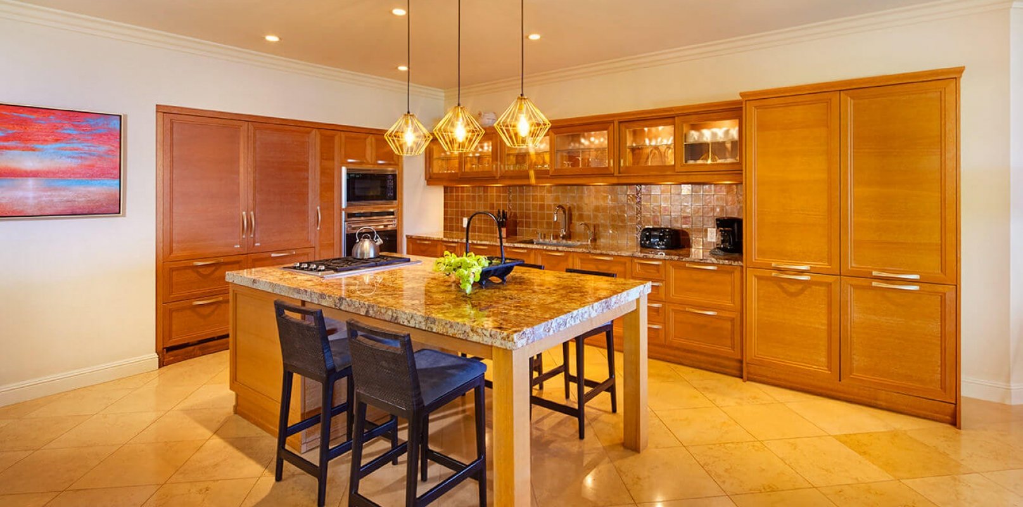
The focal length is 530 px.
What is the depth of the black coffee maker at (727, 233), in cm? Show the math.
Endpoints: (728, 216), (728, 253)
True span ≈ 29.4 cm
Span in the image = 253 − 216 = 37 px
Depth = focal length × true span / span in the image = 530 × 29.4 / 37 = 421.1 cm
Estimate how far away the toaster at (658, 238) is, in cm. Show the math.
Endpoints: (639, 238), (682, 239)
True span ≈ 37.5 cm
Span in the image = √((682 − 639)² + (239 − 238)²) = 43 px
Depth = focal length × true span / span in the image = 530 × 37.5 / 43 = 462.2 cm
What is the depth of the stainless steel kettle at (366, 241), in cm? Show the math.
Endpoints: (366, 226), (366, 259)
True span ≈ 22.0 cm
Span in the image = 259 − 226 = 33 px
Depth = focal length × true span / span in the image = 530 × 22.0 / 33 = 353.3 cm
